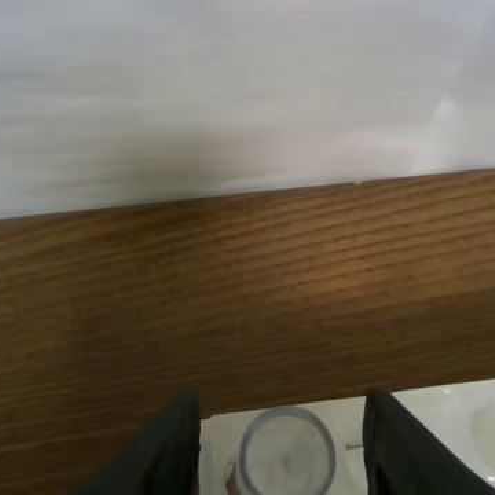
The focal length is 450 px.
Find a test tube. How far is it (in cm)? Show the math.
Pixel: (255, 443)
Edge pixels: (239, 450), (334, 450)
Size in pixels = 334 - 239 = 95 px
True size ≈ 4.1 cm
Distance from the camera = focal length × true size / size in pixels = 450 × 4.1 / 95 = 19.4 cm
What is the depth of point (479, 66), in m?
0.21
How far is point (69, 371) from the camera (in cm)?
21.1
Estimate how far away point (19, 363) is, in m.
0.21
